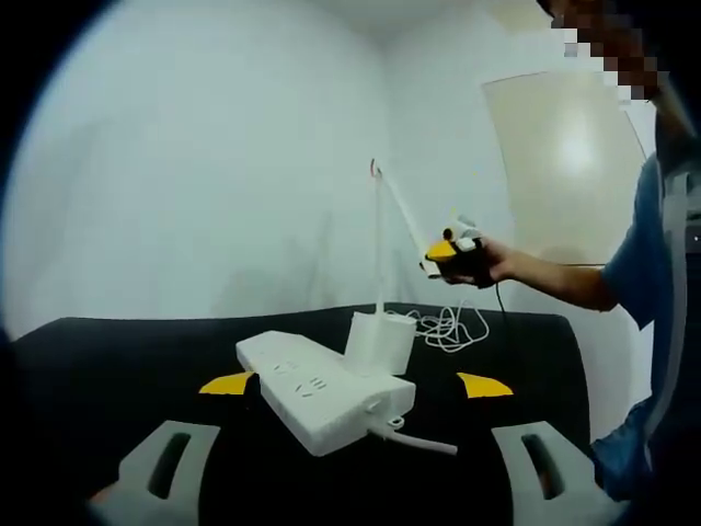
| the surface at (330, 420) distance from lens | 12.4 cm. |
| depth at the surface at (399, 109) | 94.4 cm. |
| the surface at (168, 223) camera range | 42.4 cm. |
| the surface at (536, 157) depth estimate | 52.7 cm. |
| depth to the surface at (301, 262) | 71.1 cm. |
